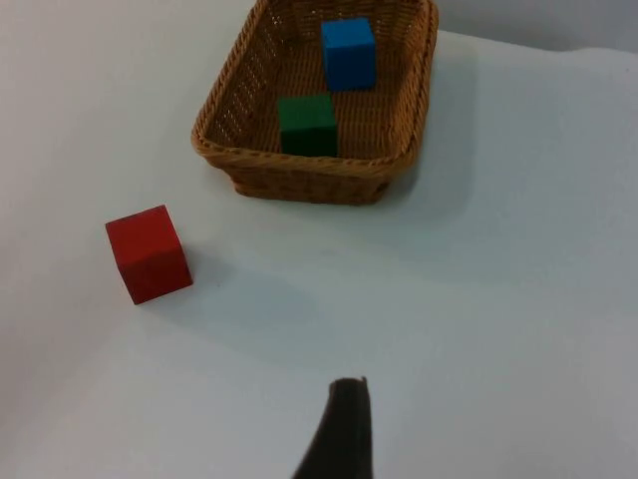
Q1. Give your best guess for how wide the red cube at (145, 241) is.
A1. 47 mm

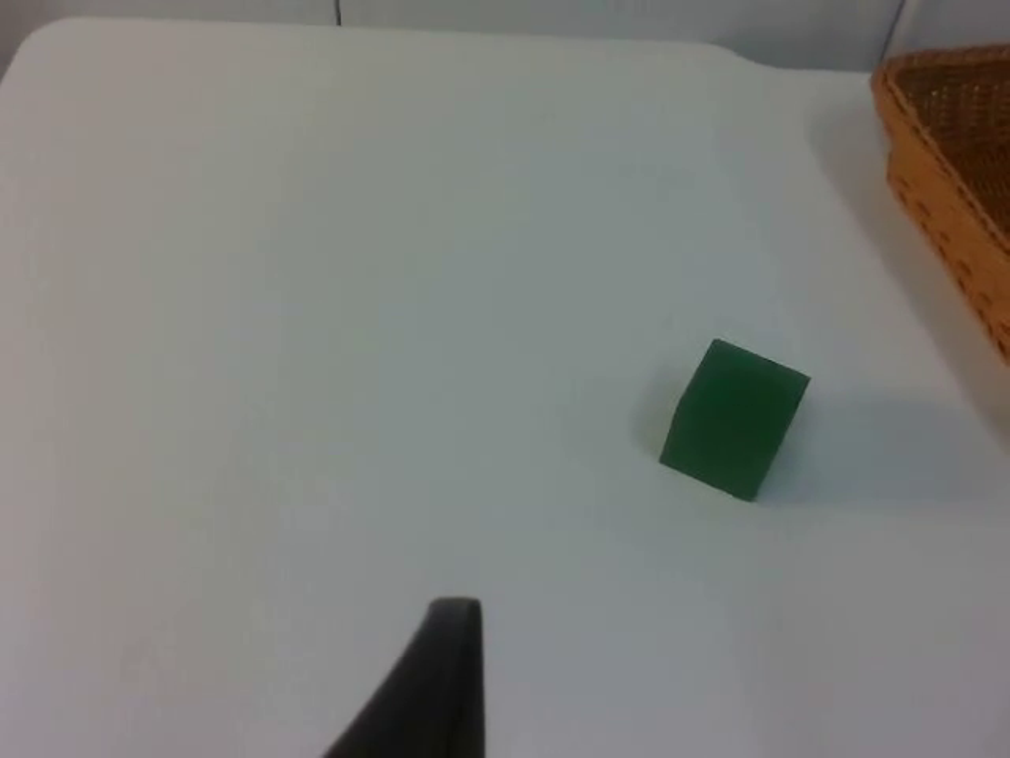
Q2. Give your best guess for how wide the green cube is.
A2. 48 mm

